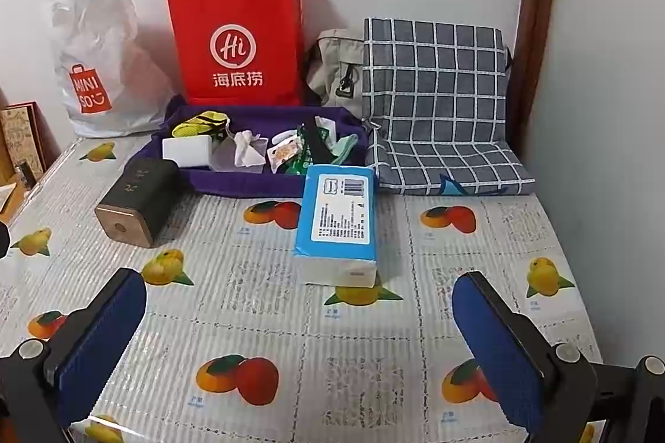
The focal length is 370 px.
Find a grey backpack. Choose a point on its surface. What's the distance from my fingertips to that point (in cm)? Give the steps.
Where the fingertips would meet: at (302, 268), depth ≈ 12.9 cm
Grey backpack: at (333, 63), depth ≈ 64.9 cm
Ahead = object depth - fingertip depth = 64.9 - 12.9 = 52.0 cm
Right of the fingertips ≈ 6.1 cm
Down from the fingertips ≈ -22.8 cm
Distance = sqrt(ahead^2 + right^2 + down^2) = sqrt(52.0^2 + 6.1^2 + (-22.8)^2) = 57.1 cm
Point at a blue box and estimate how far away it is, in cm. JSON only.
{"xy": [333, 252], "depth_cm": 37.8}
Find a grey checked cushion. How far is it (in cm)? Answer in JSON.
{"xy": [432, 79], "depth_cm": 57.7}
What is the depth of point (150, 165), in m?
0.505
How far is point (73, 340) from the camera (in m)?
0.068
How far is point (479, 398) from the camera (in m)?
0.278
